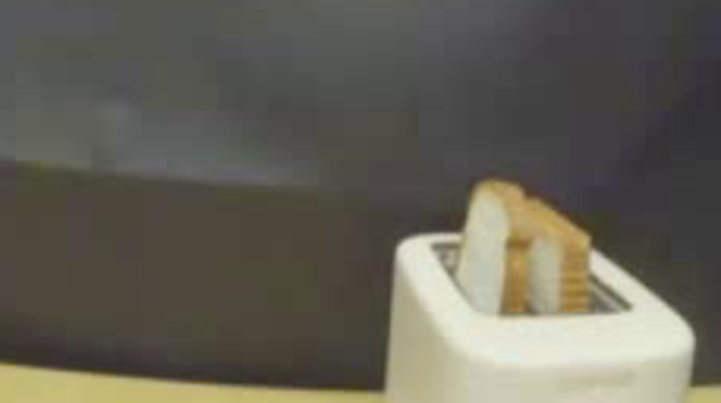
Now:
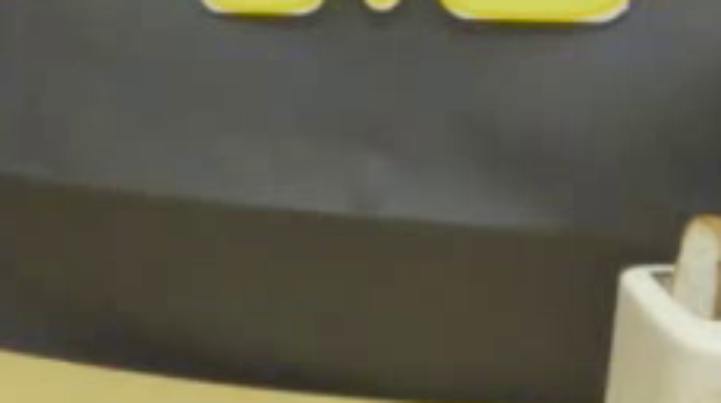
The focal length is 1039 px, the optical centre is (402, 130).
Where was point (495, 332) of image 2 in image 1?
[253, 302]
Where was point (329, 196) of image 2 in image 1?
[60, 147]
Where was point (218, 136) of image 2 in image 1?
out of view
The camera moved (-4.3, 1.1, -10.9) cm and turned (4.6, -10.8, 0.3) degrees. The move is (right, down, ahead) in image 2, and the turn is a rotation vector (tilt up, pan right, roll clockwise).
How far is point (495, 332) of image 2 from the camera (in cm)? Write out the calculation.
Match in image 1: (253, 302)
Lens distortion: too large to triangulate
Estimated depth ≈ 79.6 cm
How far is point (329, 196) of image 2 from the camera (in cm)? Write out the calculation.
Match in image 1: (60, 147)
Lens distortion: too large to triangulate
Estimated depth ≈ 82.2 cm
